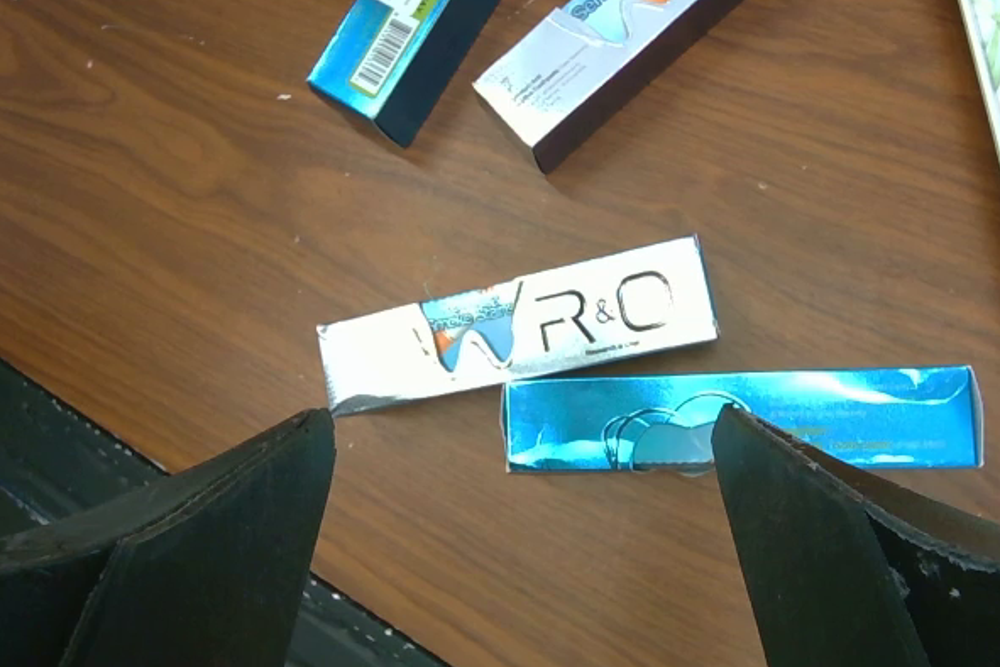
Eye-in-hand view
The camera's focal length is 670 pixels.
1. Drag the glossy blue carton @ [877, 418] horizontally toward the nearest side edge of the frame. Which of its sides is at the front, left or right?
right
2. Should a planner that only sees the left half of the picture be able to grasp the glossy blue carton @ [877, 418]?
no
